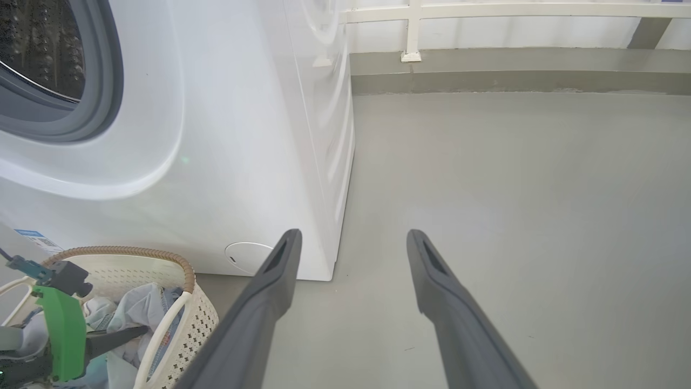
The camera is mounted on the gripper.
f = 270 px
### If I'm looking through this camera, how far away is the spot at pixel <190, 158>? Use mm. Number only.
258

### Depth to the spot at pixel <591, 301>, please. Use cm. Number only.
37.8

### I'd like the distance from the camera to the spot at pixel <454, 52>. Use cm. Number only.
97.5

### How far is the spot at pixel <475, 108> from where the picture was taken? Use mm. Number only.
811

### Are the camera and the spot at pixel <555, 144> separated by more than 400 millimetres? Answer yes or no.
yes

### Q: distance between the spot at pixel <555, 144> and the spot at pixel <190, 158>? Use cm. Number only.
78.2

